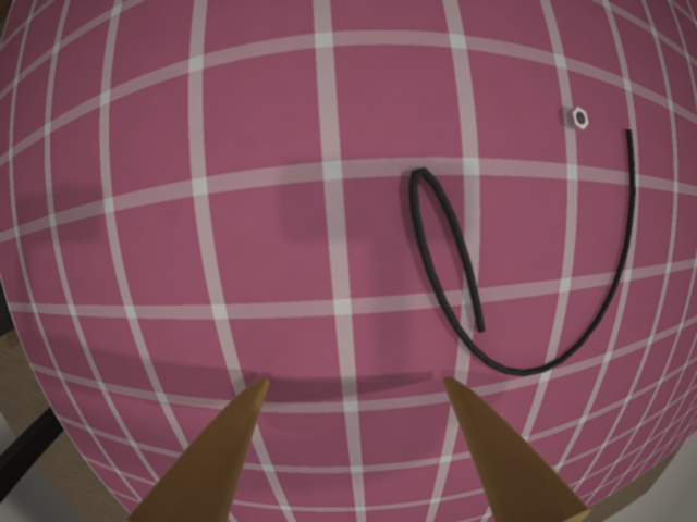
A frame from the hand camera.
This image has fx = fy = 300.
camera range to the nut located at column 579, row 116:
0.100 m.
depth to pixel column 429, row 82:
0.101 m.
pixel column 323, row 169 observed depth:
0.110 m.
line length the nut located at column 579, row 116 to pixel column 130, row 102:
0.211 m.
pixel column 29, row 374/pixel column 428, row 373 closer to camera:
Pixel column 428, row 373.
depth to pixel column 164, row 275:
0.121 m.
